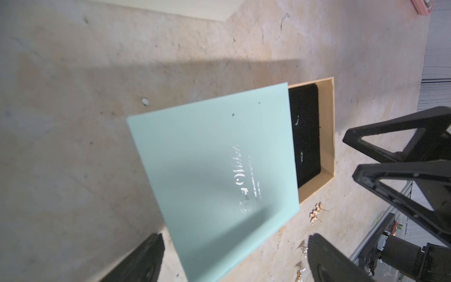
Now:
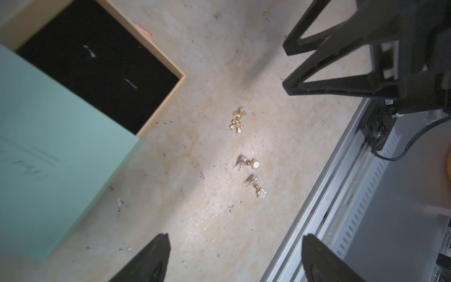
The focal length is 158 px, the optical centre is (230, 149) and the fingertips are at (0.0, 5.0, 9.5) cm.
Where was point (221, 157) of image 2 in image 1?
[294, 235]
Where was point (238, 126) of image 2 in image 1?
[314, 216]
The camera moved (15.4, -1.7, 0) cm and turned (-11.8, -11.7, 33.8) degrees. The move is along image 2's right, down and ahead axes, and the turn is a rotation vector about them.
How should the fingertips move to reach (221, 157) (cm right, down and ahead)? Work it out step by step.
Match in image 1: (294, 235)
Lens distortion: small
Without the rotation = (294, 235) rotated by (11.8, 11.7, -33.8) degrees = (361, 145)
Disparity in x = 361 - 221 = 140 px
Pixels from centre = 361 - 230 = 131 px
Depth = (focal length * move right - pixels from centre * move ahead) / disparity = (158 * 15.4 - 131 * 0) / 140 = (2433.2 - 0) / 140 = 2433.2 / 140 = 17.4 cm
Right of the camera = (x - centre x) * depth / focal length = (221 - 230) * 17.4 / 158 = -1.0 cm
Down from the camera = (y - centre y) * depth / focal length = (157 - 149) * 17.4 / 158 = 0.9 cm
From the fingertips = (right, down, depth) - fingertips = (-1.0, 0.9, 17.4) - (0.0, 5.0, 9.5) = (-1.0, -4.1, 7.9) cm
If I closed now, would that point be between the fingertips? no
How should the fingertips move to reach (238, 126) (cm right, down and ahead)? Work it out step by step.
Match in image 1: (314, 216)
Lens distortion: small
Without the rotation = (314, 216) rotated by (11.8, 11.7, -33.8) degrees = (374, 116)
Disparity in x = 374 - 238 = 136 px
Pixels from centre = 374 - 230 = 144 px
Depth = (focal length * move right - pixels from centre * move ahead) / disparity = (158 * 15.4 - 144 * 0) / 136 = (2433.2 - 0) / 136 = 2433.2 / 136 = 17.9 cm
Right of the camera ≈ 0.8 cm
Down from the camera ≈ -2.4 cm
From the fingertips = (right, down, depth) - fingertips = (0.8, -2.4, 17.9) - (0.0, 5.0, 9.5) = (0.8, -7.4, 8.4) cm
If I closed now, would that point be between the fingertips? no
